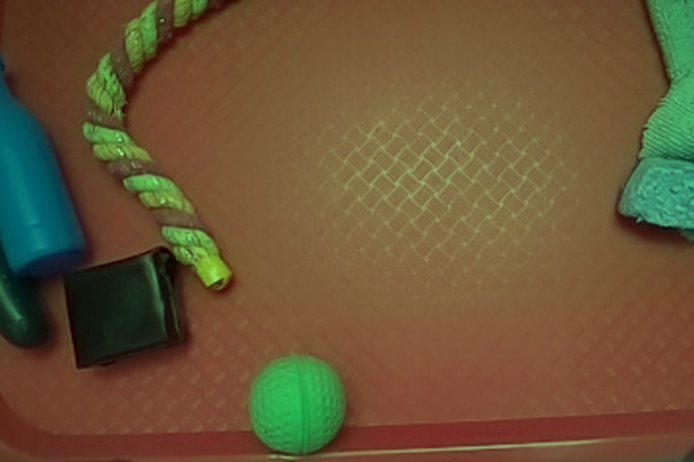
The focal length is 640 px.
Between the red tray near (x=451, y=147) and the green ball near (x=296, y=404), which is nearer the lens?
The green ball, I think.
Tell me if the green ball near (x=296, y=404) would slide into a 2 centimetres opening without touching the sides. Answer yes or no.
no
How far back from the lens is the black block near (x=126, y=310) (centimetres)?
I'd say 29.4 centimetres.
